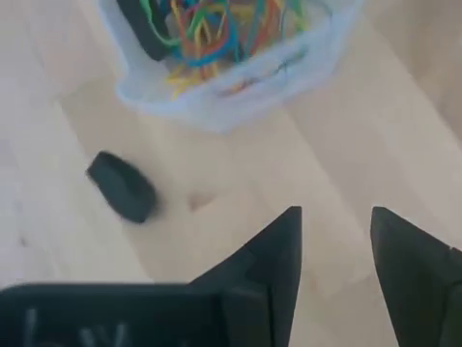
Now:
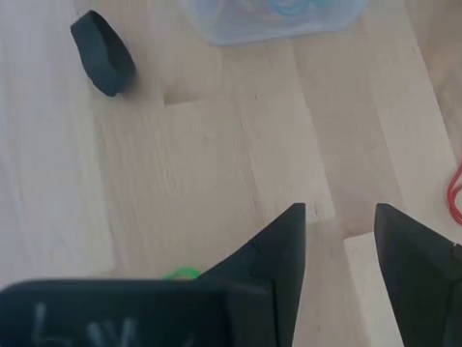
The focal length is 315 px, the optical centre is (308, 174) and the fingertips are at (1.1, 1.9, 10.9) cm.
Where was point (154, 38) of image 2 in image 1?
[160, 151]
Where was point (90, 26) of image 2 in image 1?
[103, 167]
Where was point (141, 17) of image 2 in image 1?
[142, 135]
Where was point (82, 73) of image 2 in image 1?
[109, 210]
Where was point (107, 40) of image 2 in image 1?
[122, 174]
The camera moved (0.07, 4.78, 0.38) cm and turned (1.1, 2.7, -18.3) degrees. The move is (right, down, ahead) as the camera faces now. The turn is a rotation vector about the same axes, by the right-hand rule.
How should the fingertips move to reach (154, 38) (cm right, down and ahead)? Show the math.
Same point in image 1: (160, 151)
Lens distortion: small
Corrected for the turn = (160, 151) rotated by (-1.1, -2.7, 18.3) degrees = (156, 108)
Shift in y = 108 - 38 = 70 px
Pixels from centre = 108 - 174 = -66 px
Depth = (focal length * move down - pixels from centre * move ahead) / shift = (315 * 4.78 - (-66) * 0.38) / 70 = (1505.7 - (-25.08)) / 70 = 1530.78 / 70 = 21.9 cm
Right of the camera ≈ -10.9 cm
Down from the camera ≈ -9.6 cm
From the fingertips = (right, down, depth) - fingertips = (-10.9, -9.6, 21.9) - (1.1, 1.9, 10.9) = (-12.0, -11.5, 11.0) cm
Between the fingers? no
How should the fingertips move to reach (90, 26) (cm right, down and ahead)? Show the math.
Same point in image 1: (103, 167)
Lens distortion: small
Corrected for the turn = (103, 167) rotated by (-1.1, -2.7, 18.3) degrees = (94, 105)
Shift in y = 105 - 26 = 79 px
Pixels from centre = 105 - 174 = -69 px
Depth = (focal length * move down - pixels from centre * move ahead) / shift = (315 * 4.78 - (-69) * 0.38) / 79 = (1505.7 - (-26.22)) / 79 = 1531.92 / 79 = 19.4 cm
Right of the camera ≈ -13.6 cm
Down from the camera ≈ -9.3 cm
From the fingertips = (right, down, depth) - fingertips = (-13.6, -9.3, 19.4) - (1.1, 1.9, 10.9) = (-14.7, -11.2, 8.5) cm
Between the fingers? no
